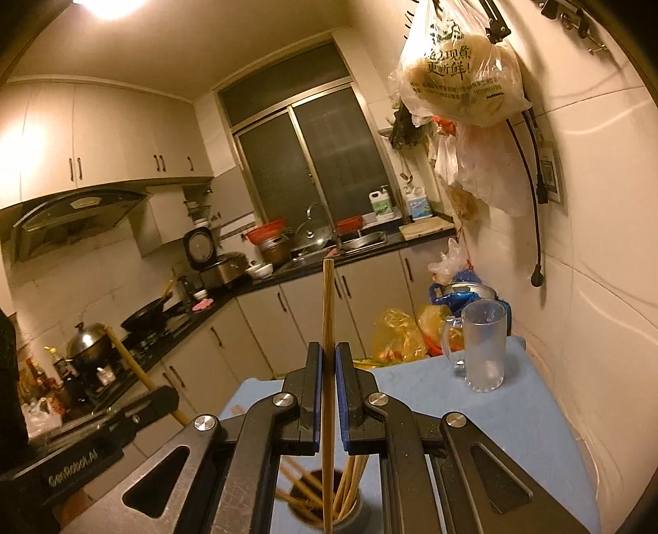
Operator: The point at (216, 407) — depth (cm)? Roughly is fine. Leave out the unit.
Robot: 118
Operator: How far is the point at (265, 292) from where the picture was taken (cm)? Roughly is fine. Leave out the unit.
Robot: 158
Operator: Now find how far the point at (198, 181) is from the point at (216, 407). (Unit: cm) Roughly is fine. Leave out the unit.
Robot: 170
